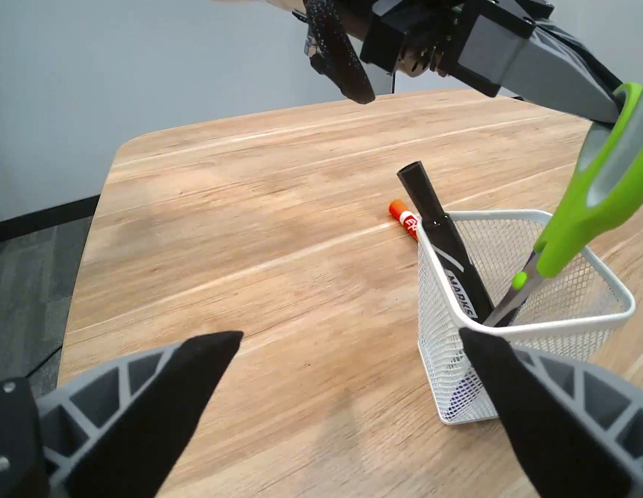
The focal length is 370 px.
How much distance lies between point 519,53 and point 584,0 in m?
2.836

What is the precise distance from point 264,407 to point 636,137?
9.78 inches

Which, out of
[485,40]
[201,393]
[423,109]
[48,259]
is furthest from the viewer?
[48,259]

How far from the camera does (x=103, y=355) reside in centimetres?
27.4

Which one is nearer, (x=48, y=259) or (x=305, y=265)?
(x=305, y=265)

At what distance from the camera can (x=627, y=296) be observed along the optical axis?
0.508ft

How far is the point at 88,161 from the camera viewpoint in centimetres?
176.2

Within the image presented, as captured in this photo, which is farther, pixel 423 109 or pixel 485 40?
pixel 423 109

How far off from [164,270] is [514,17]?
0.345 m

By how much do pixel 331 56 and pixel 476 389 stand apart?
17.6 centimetres

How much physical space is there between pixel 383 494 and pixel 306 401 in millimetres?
76

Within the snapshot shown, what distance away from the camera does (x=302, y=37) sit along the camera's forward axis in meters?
1.869

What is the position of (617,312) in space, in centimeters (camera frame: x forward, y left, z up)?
(15.7, -14.7, -3.2)

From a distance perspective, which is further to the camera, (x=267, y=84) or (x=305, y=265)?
(x=267, y=84)

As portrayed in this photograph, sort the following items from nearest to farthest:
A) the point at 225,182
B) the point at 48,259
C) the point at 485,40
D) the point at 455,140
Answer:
the point at 485,40, the point at 225,182, the point at 455,140, the point at 48,259

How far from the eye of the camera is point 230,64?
1.798 meters

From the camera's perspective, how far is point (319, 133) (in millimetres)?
661

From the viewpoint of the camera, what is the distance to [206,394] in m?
0.097

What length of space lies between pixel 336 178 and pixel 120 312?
1.042 ft

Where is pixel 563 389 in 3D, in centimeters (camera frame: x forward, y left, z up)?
(7.5, -5.5, -3.3)

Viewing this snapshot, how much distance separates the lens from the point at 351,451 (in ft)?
0.697

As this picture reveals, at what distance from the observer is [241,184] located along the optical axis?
0.501 metres

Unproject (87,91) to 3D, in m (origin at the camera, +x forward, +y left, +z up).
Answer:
(1.585, 1.103, 0.730)
